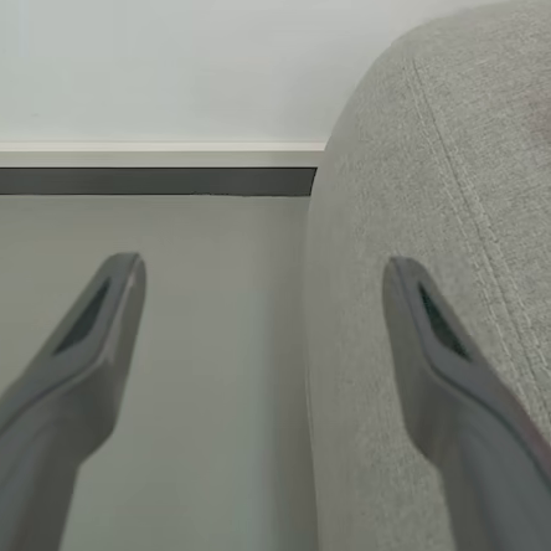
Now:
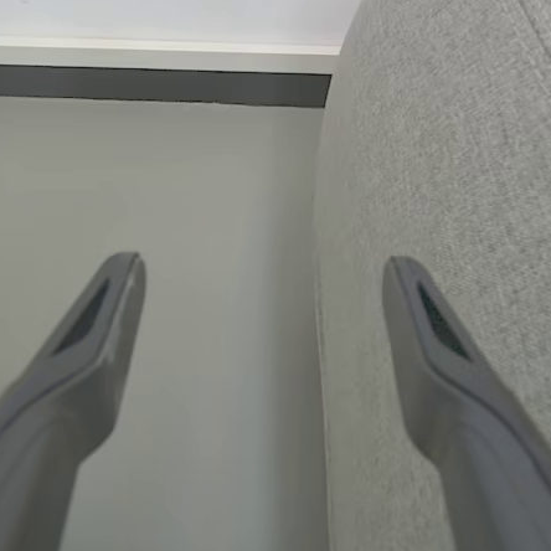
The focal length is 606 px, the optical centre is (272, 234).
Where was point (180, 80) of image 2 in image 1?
[177, 175]
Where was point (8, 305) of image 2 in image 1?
hidden
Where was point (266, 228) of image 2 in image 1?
[259, 311]
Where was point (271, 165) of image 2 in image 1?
[262, 251]
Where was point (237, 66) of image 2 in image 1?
[229, 162]
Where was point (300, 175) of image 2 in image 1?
[290, 259]
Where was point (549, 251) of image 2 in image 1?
hidden
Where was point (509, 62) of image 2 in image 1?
[438, 208]
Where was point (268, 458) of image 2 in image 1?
[267, 531]
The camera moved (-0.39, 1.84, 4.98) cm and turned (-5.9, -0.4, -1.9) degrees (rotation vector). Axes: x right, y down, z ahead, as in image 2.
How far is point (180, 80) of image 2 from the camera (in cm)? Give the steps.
In image 1: (177, 175)
Lens distortion: small
Without the rotation = (177, 175) rotated by (5.9, 0.4, 1.9) degrees = (183, 108)
Parallax in y = 108 - 80 = 28 px
Pixels from centre = 108 - 234 = -126 px
Depth = (focal length · move down - pixels from centre · move ahead) / parallax = (606 · 1.84 - (-126) · 4.98) / 28 = (1115.04 - (-627.48)) / 28 = 1742.52 / 28 = 62.2 cm
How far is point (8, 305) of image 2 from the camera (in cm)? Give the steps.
In image 1: hidden, so can't triangulate
Depth ≈ 48.1 cm
